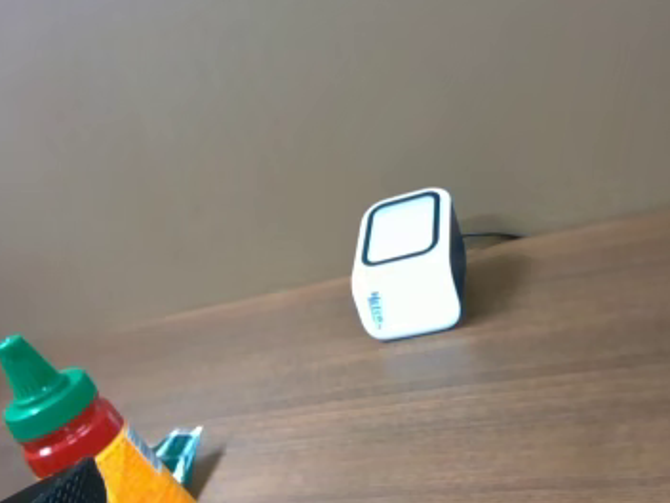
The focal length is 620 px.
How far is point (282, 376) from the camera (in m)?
0.553
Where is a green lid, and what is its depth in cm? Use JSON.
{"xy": [56, 393], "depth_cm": 28.5}
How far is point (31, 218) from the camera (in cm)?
78.1
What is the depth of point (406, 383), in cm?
47.4
